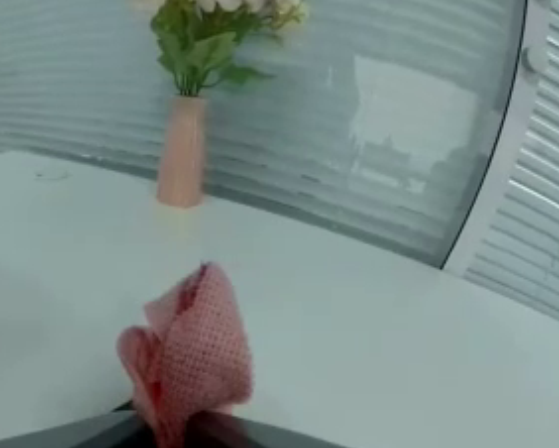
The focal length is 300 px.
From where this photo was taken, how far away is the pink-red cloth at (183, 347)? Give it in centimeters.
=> In this image, the depth of the pink-red cloth at (183, 347) is roughly 9.2 centimetres.
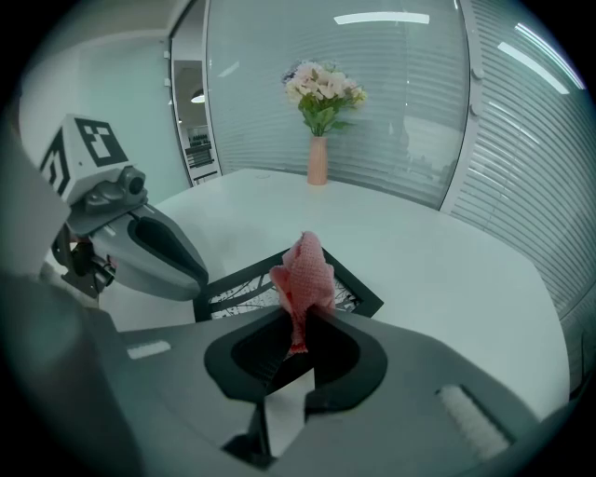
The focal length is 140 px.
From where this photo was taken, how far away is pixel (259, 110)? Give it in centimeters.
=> In this image, the depth of pixel (259, 110) is roughly 40.7 centimetres.
